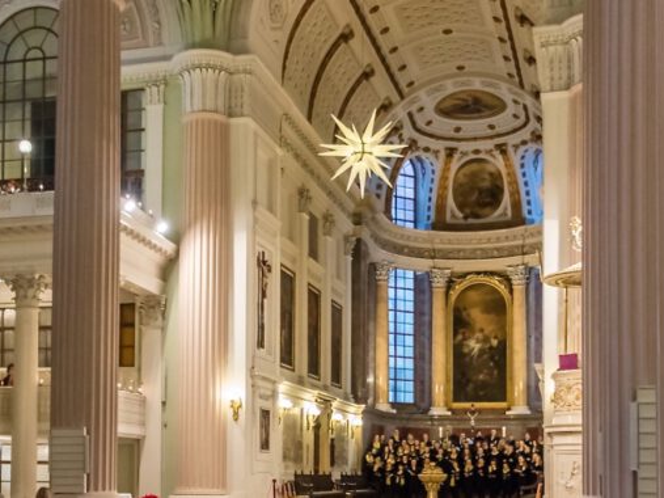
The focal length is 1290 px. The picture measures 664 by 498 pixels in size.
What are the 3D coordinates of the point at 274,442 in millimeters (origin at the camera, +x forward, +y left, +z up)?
(28957, 1291, -4329)

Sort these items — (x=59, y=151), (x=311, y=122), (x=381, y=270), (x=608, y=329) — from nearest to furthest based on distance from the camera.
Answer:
(x=608, y=329)
(x=59, y=151)
(x=311, y=122)
(x=381, y=270)

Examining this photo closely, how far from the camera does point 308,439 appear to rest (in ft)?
108

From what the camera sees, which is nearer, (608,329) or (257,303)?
(608,329)

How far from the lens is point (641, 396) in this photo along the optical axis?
8708 mm

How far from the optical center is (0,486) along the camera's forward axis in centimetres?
2735

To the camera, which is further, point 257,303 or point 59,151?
point 257,303

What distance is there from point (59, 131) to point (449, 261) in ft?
98.9

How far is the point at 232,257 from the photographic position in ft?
88.2

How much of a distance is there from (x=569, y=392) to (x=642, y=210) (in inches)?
457

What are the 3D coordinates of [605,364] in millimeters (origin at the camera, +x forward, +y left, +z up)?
(9928, -2083, -883)

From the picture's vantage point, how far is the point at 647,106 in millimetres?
8331

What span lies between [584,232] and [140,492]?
51.1 ft

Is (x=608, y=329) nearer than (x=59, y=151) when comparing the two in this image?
Yes

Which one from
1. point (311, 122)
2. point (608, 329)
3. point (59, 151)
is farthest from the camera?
point (311, 122)

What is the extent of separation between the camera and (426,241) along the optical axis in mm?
45388

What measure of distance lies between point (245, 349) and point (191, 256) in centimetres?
223

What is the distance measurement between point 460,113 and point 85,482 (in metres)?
29.8

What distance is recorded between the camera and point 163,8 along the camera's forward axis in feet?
90.2

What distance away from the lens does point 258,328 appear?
91.8 feet

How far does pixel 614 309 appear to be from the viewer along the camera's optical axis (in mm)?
9474

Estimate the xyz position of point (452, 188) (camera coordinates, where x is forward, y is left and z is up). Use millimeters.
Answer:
(46015, -4267, 2159)

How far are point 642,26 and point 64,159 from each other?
30.7ft
